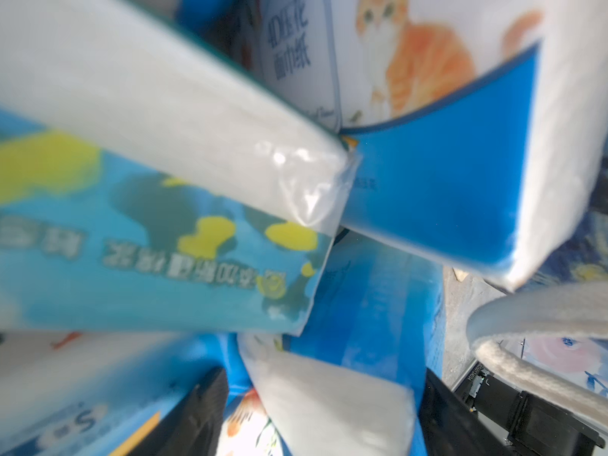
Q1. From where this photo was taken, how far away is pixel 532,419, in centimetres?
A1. Roughly 35.3 centimetres from the viewpoint.

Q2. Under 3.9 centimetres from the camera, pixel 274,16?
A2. No.

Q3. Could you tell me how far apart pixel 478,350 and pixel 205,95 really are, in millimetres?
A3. Roughly 141 millimetres in a straight line.

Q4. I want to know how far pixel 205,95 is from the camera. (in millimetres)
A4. Looks like 47 millimetres.

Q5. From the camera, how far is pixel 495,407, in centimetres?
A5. Maybe 39.8 centimetres.

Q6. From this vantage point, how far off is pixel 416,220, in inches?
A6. 2.4 inches, roughly.

